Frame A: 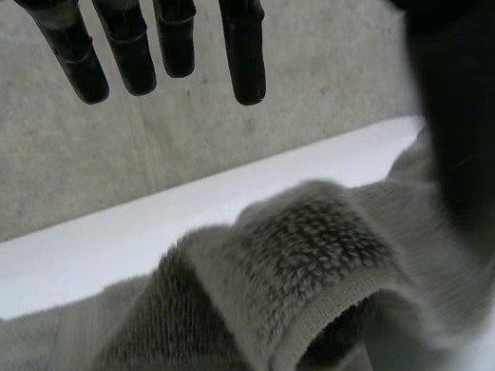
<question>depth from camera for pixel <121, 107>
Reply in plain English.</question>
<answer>59.4 cm, roughly.</answer>
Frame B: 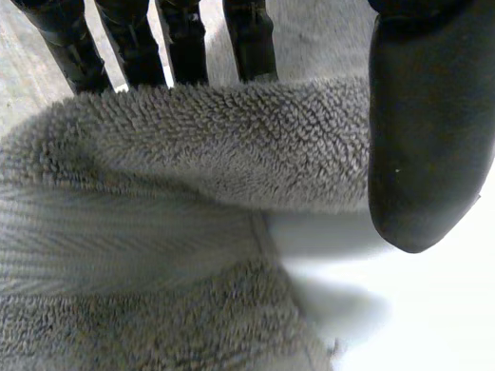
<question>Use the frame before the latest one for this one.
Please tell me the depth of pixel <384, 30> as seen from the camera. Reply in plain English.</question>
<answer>Roughly 88.4 cm.</answer>
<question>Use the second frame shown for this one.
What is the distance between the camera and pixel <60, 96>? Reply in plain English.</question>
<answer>About 60.1 cm.</answer>
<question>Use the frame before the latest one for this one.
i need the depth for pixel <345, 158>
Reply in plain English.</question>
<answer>The depth is 68.8 cm.</answer>
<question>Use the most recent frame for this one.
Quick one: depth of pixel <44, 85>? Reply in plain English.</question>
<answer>It's about 57.9 cm away.</answer>
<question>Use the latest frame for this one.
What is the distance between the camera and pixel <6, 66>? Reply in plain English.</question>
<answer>54.2 cm.</answer>
